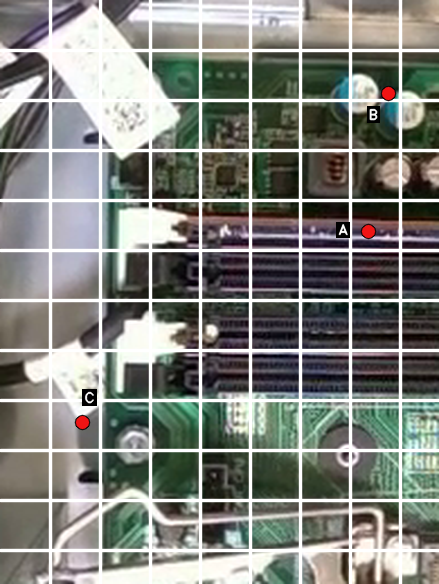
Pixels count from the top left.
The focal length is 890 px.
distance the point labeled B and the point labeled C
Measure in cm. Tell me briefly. Best guess: 9.4 centimeters.
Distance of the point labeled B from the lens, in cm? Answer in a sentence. I'd say 18.0 centimeters.
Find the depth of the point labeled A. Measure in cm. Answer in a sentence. Its depth is about 17.0 centimeters.
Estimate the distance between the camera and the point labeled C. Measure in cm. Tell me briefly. Roughly 19.2 centimeters from the viewpoint.
